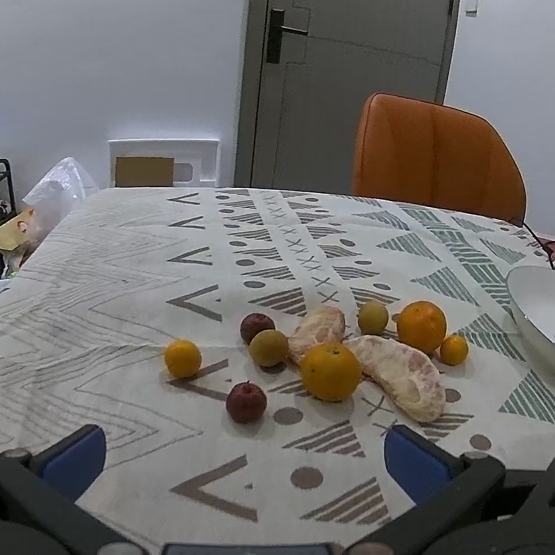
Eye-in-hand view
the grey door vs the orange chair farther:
the grey door
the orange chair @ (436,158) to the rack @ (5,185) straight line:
168 cm
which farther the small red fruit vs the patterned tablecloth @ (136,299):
the patterned tablecloth
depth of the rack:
160 cm
